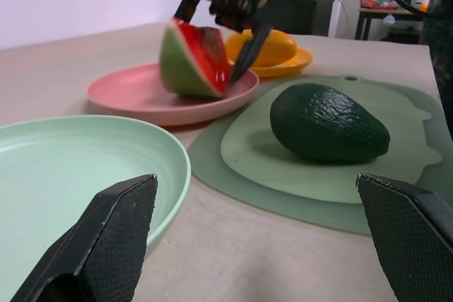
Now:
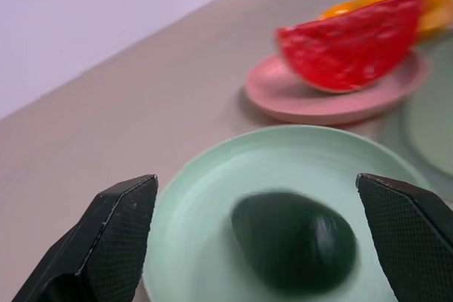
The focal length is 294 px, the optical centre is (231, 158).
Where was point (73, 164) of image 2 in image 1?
out of view
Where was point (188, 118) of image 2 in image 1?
[27, 112]
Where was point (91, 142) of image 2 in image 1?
out of view
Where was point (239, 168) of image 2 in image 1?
[41, 155]
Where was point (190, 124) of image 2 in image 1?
[25, 116]
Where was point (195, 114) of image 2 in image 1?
[37, 109]
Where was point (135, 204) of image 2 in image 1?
on the gripper
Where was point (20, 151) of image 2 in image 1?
out of view
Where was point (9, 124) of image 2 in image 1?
out of view
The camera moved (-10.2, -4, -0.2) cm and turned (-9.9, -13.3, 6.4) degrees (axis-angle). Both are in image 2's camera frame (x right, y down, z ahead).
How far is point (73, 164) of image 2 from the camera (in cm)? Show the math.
Match in image 1: out of view, so can't triangulate
Depth: about 33.6 cm
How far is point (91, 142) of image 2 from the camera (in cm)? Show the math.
Match in image 1: out of view, so can't triangulate
Depth: about 36.6 cm
